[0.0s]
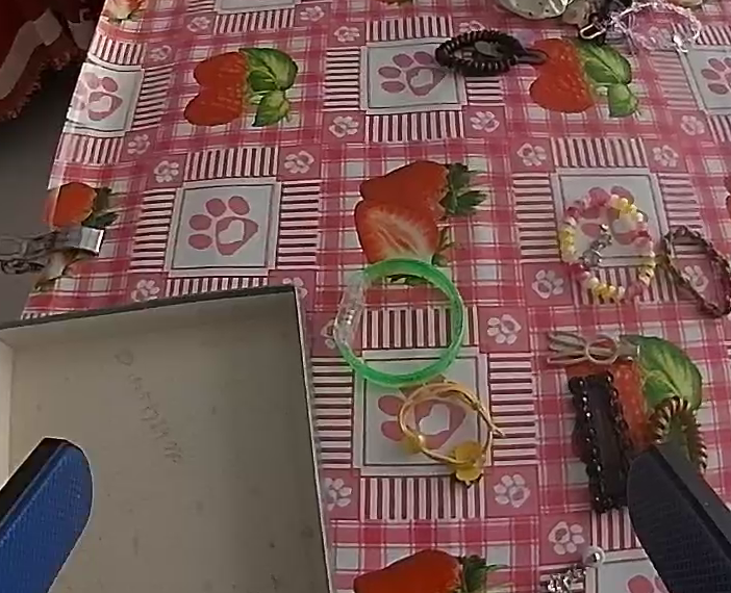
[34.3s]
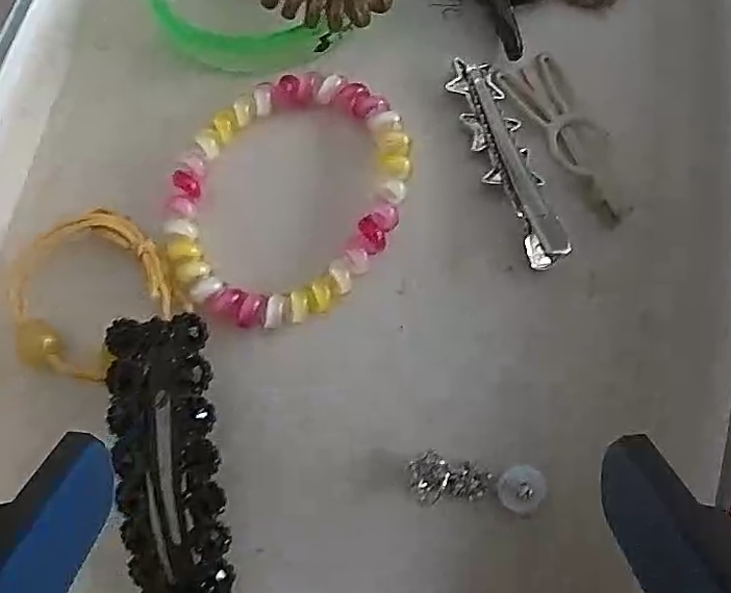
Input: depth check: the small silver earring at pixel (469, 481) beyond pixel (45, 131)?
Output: no
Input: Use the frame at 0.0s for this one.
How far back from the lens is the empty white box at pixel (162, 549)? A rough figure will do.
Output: ~13 inches
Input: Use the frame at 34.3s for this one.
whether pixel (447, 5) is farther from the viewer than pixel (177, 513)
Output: yes
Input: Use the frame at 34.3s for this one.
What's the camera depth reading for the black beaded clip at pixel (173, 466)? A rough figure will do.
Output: ~6 inches
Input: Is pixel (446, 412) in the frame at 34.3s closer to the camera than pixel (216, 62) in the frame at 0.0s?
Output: yes
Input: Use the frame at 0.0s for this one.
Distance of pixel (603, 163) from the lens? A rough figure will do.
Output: ~16 inches
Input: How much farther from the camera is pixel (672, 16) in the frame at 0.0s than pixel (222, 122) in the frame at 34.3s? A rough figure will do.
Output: 11 inches
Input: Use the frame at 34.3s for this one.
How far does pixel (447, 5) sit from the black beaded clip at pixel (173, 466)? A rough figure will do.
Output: ~6 inches
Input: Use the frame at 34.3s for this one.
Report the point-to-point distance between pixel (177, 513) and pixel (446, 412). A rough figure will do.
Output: ~3 inches
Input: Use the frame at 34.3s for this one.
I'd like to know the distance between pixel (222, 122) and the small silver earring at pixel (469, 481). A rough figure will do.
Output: ~5 inches
